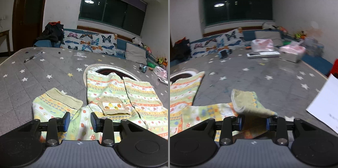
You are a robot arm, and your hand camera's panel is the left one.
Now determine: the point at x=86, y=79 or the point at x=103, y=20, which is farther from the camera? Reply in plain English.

Given the point at x=86, y=79 and the point at x=103, y=20, the farther one from the lens is the point at x=103, y=20.

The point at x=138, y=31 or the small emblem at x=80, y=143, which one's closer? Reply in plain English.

The small emblem at x=80, y=143 and the point at x=138, y=31 differ in depth, and the closer of them is the small emblem at x=80, y=143.

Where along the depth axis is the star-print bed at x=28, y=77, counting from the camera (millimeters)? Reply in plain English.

From the lens, the star-print bed at x=28, y=77 is about 299 millimetres away.

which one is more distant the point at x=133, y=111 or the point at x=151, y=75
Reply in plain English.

Comparing the point at x=151, y=75 and the point at x=133, y=111, the more distant object is the point at x=151, y=75.

